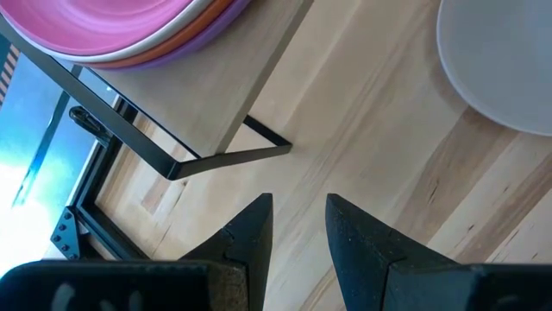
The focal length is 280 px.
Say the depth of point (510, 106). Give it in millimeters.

230

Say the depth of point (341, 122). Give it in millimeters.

281

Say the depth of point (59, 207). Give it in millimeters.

425

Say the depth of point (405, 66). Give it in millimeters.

260

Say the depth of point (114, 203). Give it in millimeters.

384

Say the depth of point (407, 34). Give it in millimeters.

259

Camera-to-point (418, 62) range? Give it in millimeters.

257

